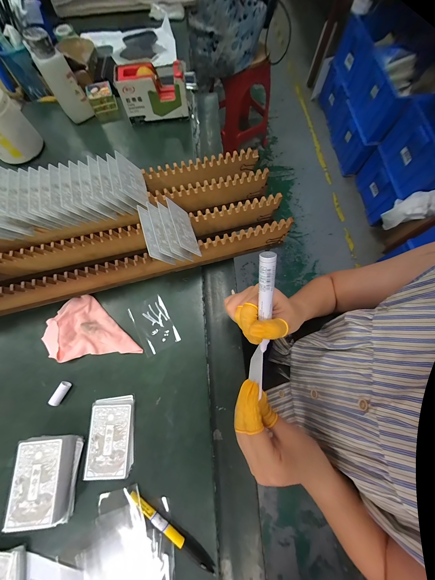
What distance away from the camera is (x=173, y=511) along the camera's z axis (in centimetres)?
25.3

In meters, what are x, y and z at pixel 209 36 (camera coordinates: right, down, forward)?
(-0.032, -1.020, 0.805)

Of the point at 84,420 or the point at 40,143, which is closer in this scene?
the point at 84,420

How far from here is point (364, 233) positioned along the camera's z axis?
1.20 metres

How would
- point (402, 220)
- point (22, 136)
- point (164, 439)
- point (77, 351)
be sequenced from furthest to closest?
point (402, 220)
point (22, 136)
point (77, 351)
point (164, 439)

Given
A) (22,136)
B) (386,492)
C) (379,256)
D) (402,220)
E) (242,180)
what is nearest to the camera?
(386,492)

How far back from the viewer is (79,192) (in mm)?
290

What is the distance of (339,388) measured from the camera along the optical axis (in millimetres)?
274

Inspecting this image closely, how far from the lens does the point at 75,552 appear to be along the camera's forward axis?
0.24 m

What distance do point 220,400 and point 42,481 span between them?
23.2 cm

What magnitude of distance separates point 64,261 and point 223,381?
0.32m

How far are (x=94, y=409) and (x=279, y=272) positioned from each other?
1034 mm

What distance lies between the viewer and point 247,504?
0.27 meters

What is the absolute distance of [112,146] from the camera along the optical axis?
461mm

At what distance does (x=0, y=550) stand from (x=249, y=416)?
34.5 cm

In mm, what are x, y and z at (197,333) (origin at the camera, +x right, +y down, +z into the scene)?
(-33, 71, 326)

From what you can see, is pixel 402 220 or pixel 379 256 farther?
pixel 379 256

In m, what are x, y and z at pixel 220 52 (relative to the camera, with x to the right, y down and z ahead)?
(0.011, -1.004, 0.847)

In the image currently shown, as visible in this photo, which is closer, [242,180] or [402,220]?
[242,180]

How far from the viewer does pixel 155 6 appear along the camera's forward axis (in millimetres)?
589

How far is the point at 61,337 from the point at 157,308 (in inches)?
5.76

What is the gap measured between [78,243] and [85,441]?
28.2cm

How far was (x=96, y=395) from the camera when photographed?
295 mm
